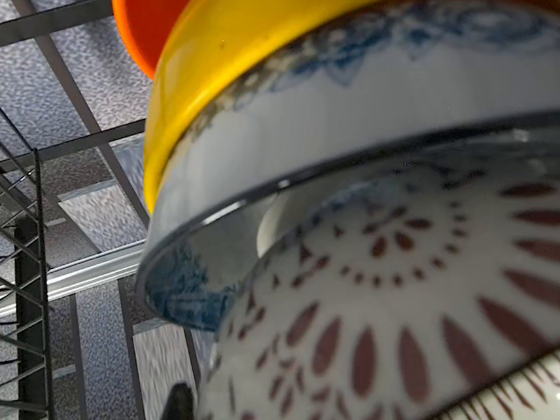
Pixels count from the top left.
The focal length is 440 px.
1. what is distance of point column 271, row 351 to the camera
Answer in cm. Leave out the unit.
7.0
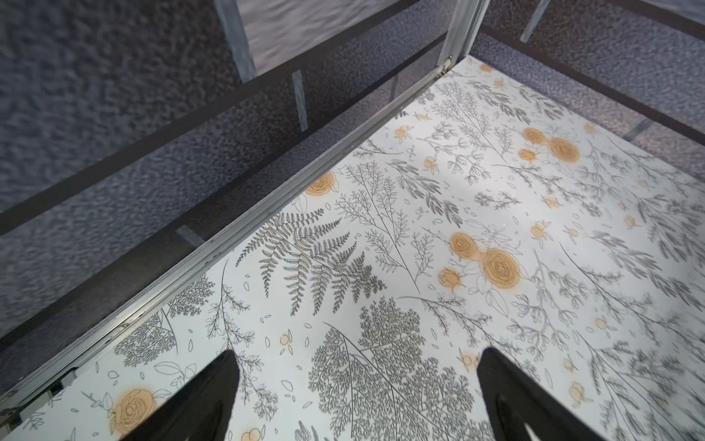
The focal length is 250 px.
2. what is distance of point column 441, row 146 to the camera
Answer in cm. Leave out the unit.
32.1
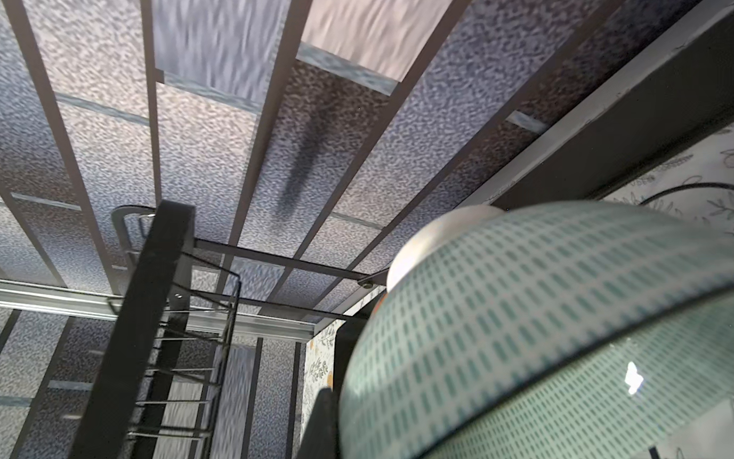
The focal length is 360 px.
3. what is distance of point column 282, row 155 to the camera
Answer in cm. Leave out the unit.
34.8
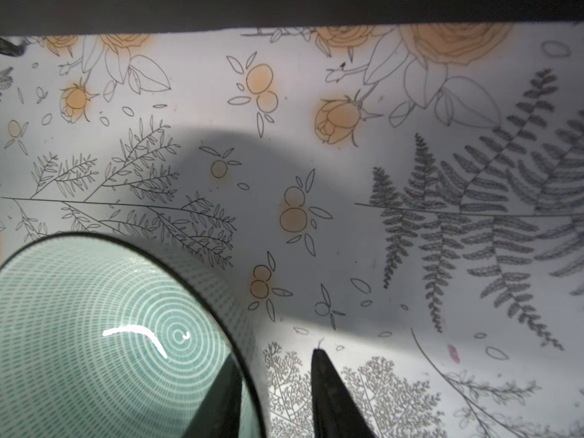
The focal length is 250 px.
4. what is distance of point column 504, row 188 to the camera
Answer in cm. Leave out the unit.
10.6
